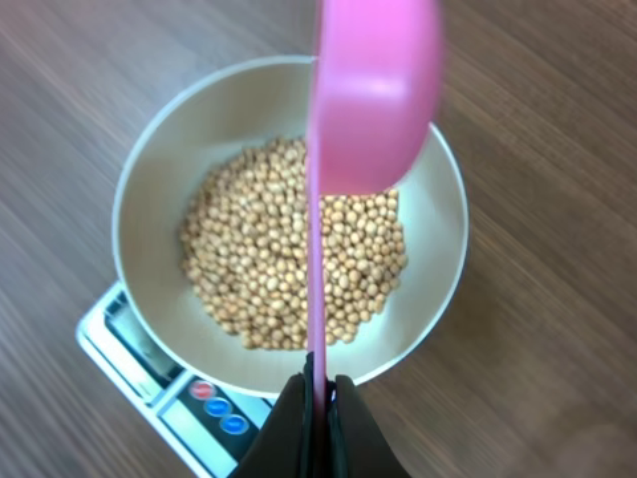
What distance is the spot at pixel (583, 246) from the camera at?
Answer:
29.9 centimeters
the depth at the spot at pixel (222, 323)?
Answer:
24.1 centimeters
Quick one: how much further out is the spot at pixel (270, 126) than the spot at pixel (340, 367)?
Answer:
4.6 centimeters
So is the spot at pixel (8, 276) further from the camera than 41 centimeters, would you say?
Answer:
no
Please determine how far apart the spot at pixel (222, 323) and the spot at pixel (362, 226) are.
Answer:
9.7 centimeters
